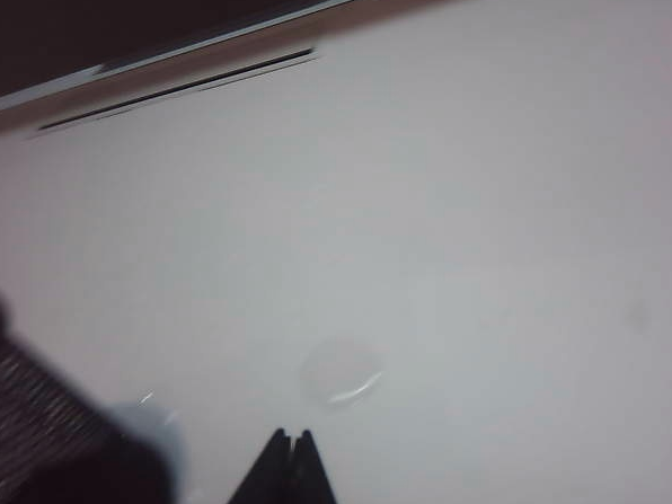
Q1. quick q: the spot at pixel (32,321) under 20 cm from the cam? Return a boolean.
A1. False

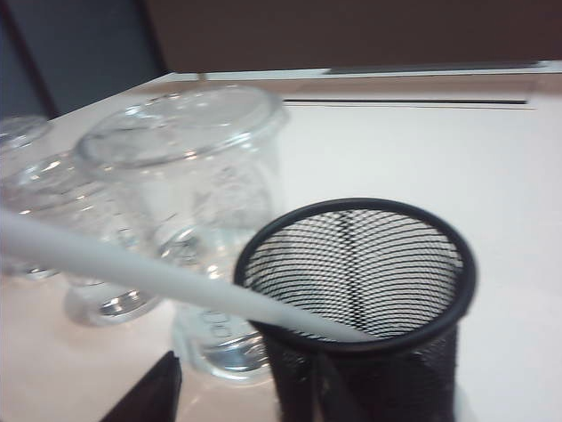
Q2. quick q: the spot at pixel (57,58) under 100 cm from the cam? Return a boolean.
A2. False

